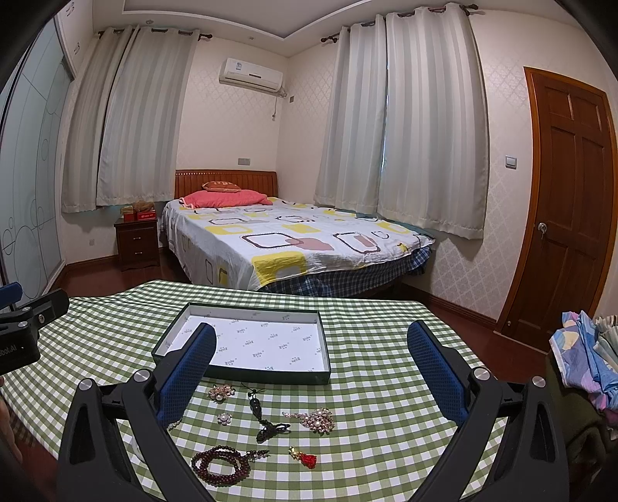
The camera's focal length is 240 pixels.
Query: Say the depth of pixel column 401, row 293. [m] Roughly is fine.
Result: 1.83 m.
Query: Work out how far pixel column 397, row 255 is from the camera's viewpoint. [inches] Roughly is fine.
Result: 53 in.
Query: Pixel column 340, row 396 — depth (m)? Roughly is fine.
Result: 0.35 m.
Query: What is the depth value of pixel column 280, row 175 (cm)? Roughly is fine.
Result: 301 cm.
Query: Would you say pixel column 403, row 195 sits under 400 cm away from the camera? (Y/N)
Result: Y.
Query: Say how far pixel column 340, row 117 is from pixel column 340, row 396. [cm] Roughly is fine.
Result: 235 cm.
